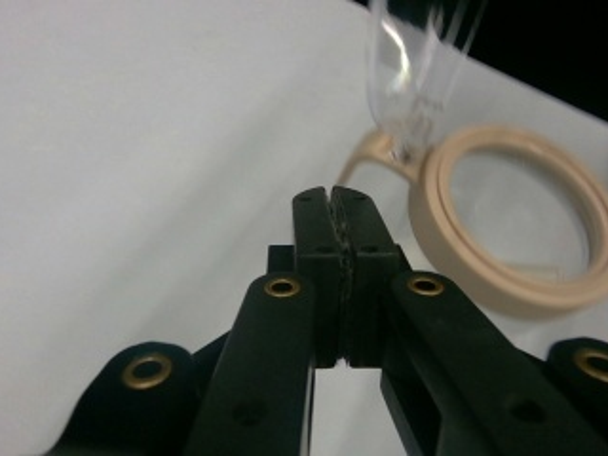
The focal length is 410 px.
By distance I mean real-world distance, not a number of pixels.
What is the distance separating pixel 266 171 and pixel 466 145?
0.423 feet

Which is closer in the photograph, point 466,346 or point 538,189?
point 466,346

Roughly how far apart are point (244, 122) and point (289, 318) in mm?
229

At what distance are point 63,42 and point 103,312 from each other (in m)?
0.204

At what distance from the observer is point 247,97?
290 millimetres

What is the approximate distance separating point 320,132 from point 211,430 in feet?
0.836

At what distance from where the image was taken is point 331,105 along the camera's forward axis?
302 millimetres

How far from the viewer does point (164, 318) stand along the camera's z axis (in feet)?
0.660

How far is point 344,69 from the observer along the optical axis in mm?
326

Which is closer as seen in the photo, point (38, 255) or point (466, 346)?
point (466, 346)

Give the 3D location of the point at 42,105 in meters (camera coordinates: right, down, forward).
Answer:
(-0.163, -0.076, 0.254)

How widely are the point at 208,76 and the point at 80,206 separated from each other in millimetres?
130

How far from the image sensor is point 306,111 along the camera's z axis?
294 mm

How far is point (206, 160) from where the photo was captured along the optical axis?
0.255 m

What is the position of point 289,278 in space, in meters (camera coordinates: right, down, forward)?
(-0.003, 0.010, 0.081)

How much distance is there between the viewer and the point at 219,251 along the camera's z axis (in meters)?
0.225

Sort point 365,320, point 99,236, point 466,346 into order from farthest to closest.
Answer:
point 99,236 > point 365,320 > point 466,346

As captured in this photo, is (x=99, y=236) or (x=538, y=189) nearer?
(x=99, y=236)

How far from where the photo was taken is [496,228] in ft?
0.879

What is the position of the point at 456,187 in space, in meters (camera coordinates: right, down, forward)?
(0.104, -0.028, 0.281)

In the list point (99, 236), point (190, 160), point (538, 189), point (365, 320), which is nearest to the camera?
point (365, 320)

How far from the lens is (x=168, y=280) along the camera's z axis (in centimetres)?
21.2

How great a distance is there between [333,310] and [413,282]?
1.7 cm
